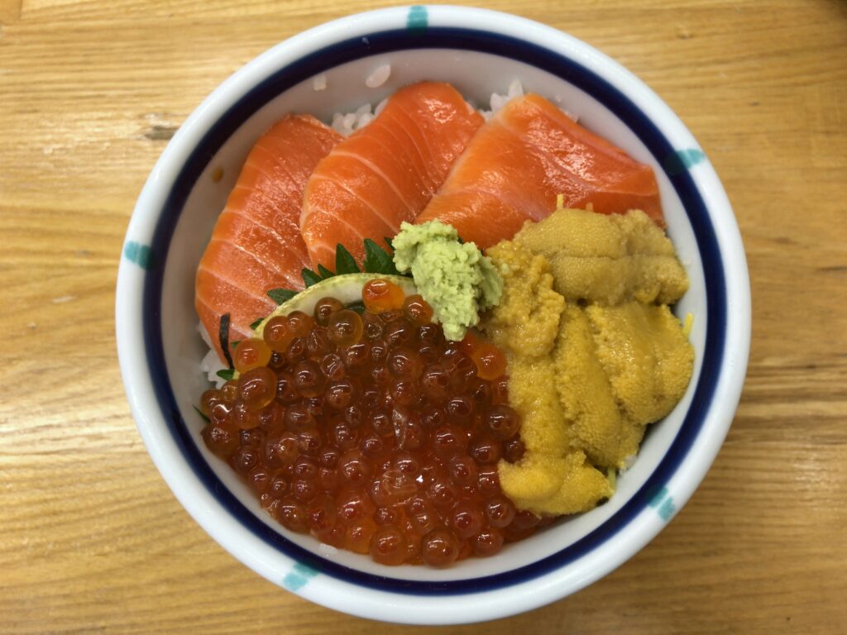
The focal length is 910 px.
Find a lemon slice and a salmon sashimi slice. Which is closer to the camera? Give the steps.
Lemon slice: at (332, 290), depth: about 22.0 cm
Salmon sashimi slice: at (260, 228), depth: about 24.6 cm
Depths: 22.0 < 24.6
Closer to the camera: lemon slice
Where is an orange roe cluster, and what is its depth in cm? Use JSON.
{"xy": [374, 432], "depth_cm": 21.7}
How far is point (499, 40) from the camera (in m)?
0.234
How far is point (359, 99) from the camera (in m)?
0.257
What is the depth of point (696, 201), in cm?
22.0
